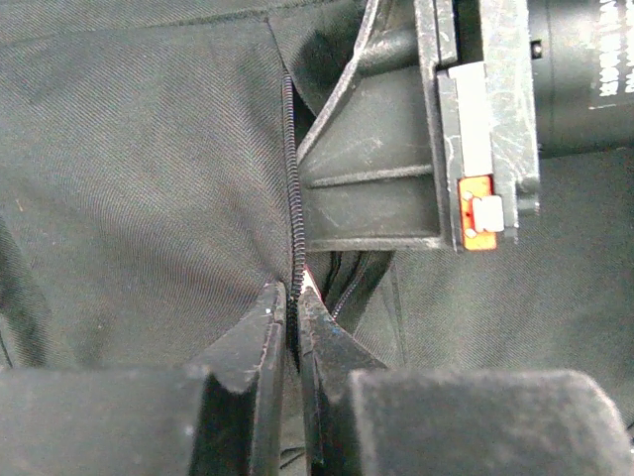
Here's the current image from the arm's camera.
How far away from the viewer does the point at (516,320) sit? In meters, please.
0.215 metres

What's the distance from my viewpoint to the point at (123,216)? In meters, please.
0.212 metres

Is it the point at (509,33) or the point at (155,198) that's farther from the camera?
the point at (155,198)

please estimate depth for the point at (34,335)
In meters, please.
0.234 metres

